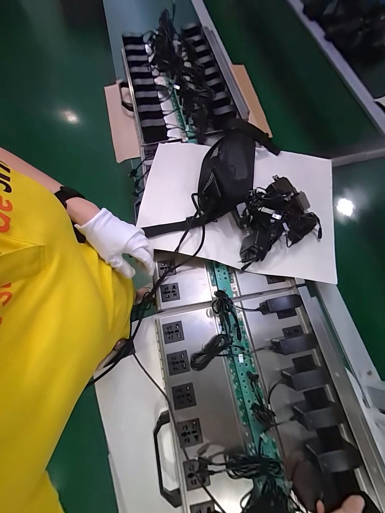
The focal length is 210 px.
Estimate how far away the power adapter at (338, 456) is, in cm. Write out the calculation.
Endpoints: (307, 450), (359, 452)
Actual span ≈ 8.8 cm
Span in the image = √((359 - 307)² + (452 - 450)²) = 52 px
Distance = focal length × actual span / span in the image = 210 × 8.8 / 52 = 35.5 cm
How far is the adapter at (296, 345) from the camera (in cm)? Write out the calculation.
Endpoints: (270, 349), (316, 340)
Actual span ≈ 9.3 cm
Span in the image = √((316 - 270)² + (349 - 340)²) = 47 px
Distance = focal length × actual span / span in the image = 210 × 9.3 / 47 = 41.6 cm
